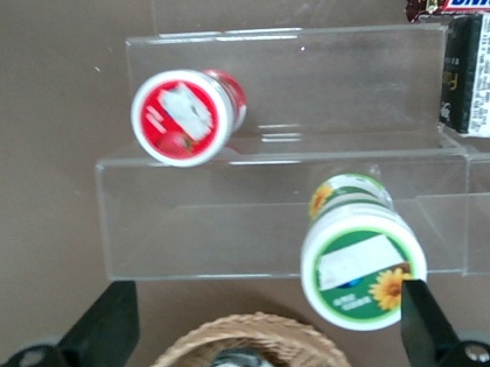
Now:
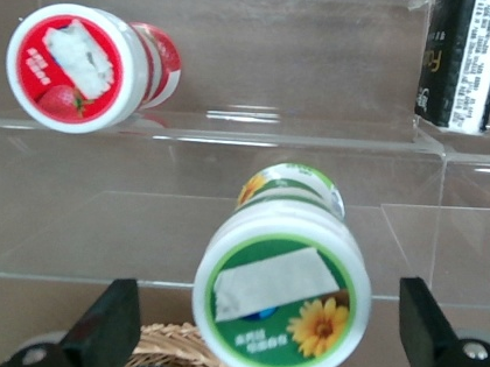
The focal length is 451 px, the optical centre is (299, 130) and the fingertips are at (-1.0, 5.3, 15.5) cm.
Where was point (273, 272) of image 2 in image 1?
[357, 253]
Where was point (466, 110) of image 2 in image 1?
[481, 118]
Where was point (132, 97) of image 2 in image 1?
[226, 135]
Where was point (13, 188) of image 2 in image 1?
[134, 211]
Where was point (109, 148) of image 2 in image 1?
[204, 174]
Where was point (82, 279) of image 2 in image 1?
[190, 276]
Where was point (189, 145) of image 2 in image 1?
[267, 166]
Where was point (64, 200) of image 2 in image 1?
[173, 216]
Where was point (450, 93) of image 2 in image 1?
[467, 107]
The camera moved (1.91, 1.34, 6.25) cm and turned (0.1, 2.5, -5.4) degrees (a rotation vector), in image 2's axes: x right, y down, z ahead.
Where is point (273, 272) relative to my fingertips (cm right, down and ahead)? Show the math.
Same point in image 1: (357, 253)
Lens distortion: small
With the camera's turn undone = (357, 253) rotated by (-0.1, -2.5, 5.4) degrees = (325, 257)
Parallax in x = 325 − 273 = 52 px
Pixels from centre = 325 − 299 = 26 px
Depth = (focal length × move right − pixels from centre × move ahead) / parallax = (451 × 1.91 − 26 × 6.25) / 52 = (861.41 − 162.5) / 52 = 698.91 / 52 = 13.4 cm
Right of the camera = (x − centre x) × depth / focal length = (273 − 299) × 13.4 / 451 = -0.8 cm
Down from the camera = (y − centre y) × depth / focal length = (272 − 130) × 13.4 / 451 = 4.2 cm
From the fingertips = (right, down, depth) − fingertips = (-0.8, 4.2, 13.4) − (-1.0, 5.3, 15.5) = (0.2, -1.1, -2.1) cm
If I closed now, would that point be between the fingertips? maybe
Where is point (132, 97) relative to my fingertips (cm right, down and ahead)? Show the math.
Same point in image 1: (226, 135)
Lens distortion: small
With the camera's turn undone = (226, 135) rotated by (-0.1, -2.5, 5.4) degrees = (205, 128)
Parallax in x = 205 − 132 = 73 px
Pixels from centre = 205 − 299 = -94 px
Depth = (focal length × move right − pixels from centre × move ahead) / parallax = (451 × 1.91 − (-94) × 6.25) / 73 = (861.41 − (-587.5)) / 73 = 1448.91 / 73 = 19.8 cm
Right of the camera = (x − centre x) × depth / focal length = (132 − 299) × 19.8 / 451 = -7.3 cm
Down from the camera = (y − centre y) × depth / focal length = (97 − 130) × 19.8 / 451 = -1.4 cm
From the fingertips = (right, down, depth) − fingertips = (-7.3, -1.4, 19.8) − (-1.0, 5.3, 15.5) = (-6.3, -6.7, 4.3) cm
If I closed now, would that point be between the fingertips? no
